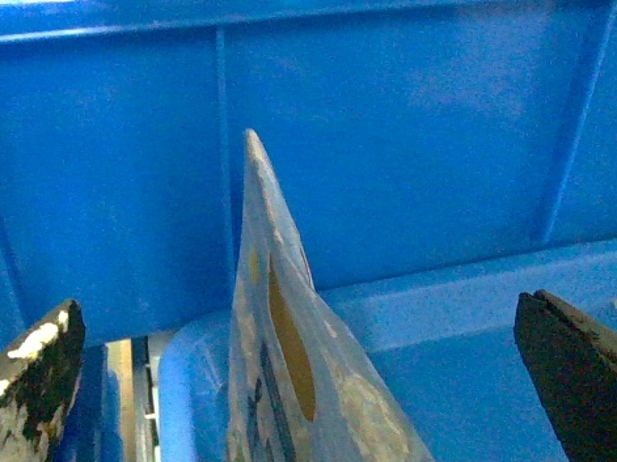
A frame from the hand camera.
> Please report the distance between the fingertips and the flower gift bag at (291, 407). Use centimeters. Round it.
Around 3 cm to the flower gift bag at (291, 407).
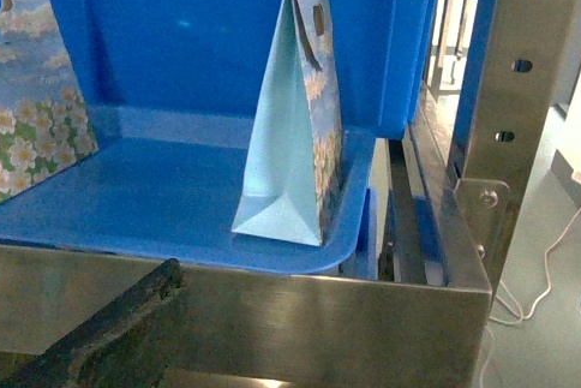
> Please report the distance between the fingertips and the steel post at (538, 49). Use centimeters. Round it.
Around 24 cm to the steel post at (538, 49).
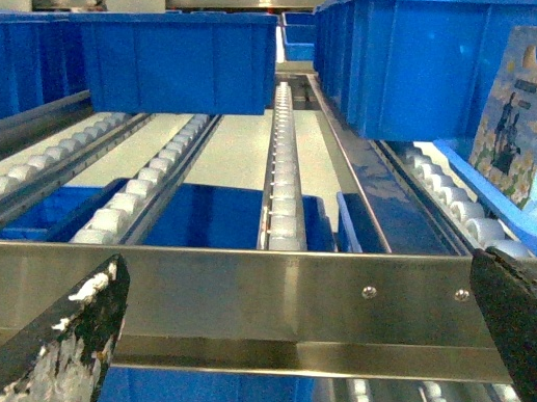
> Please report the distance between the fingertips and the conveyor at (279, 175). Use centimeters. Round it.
Around 37 cm to the conveyor at (279, 175).
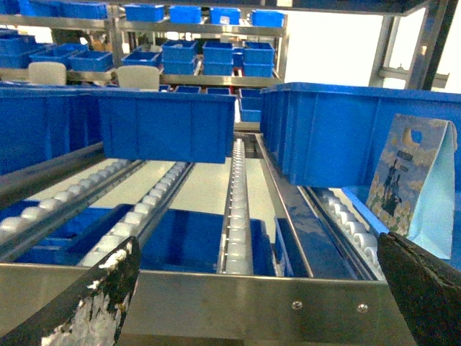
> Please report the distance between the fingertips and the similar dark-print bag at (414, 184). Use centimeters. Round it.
Around 29 cm to the similar dark-print bag at (414, 184).
